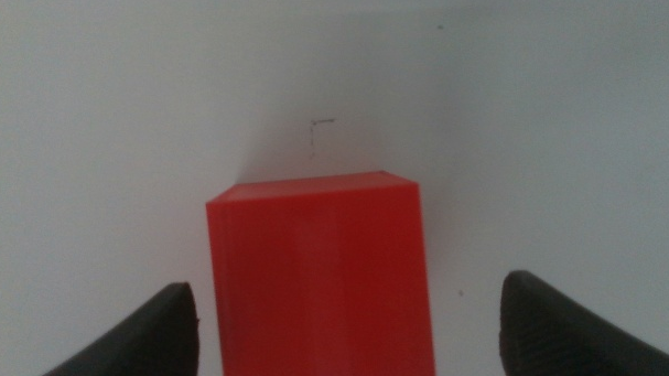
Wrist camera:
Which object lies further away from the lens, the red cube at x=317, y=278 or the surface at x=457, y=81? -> the surface at x=457, y=81
